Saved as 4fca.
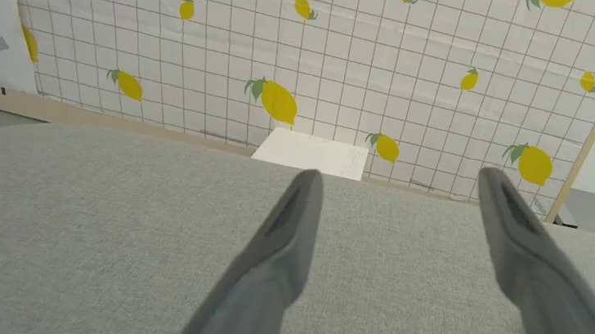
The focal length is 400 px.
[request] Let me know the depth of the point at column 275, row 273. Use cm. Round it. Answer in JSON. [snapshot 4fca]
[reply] {"value_cm": 8}
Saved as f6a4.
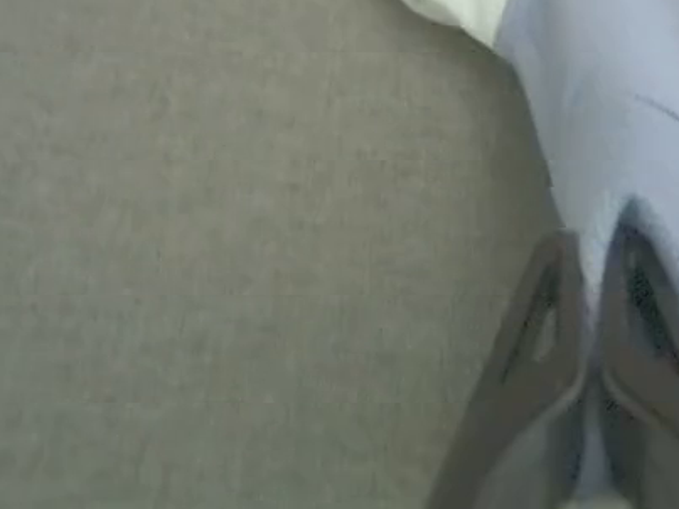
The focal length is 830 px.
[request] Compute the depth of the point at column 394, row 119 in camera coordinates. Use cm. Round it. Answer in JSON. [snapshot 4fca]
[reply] {"value_cm": 84}
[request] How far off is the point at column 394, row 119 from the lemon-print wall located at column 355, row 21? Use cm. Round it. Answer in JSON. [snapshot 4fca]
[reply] {"value_cm": 22}
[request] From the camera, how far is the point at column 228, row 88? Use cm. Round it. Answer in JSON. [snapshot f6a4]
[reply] {"value_cm": 21}
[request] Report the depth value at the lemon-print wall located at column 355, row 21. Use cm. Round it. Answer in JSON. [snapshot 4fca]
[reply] {"value_cm": 77}
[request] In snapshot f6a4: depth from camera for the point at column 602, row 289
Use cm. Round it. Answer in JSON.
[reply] {"value_cm": 9}
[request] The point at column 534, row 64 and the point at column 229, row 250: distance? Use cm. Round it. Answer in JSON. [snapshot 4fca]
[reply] {"value_cm": 71}
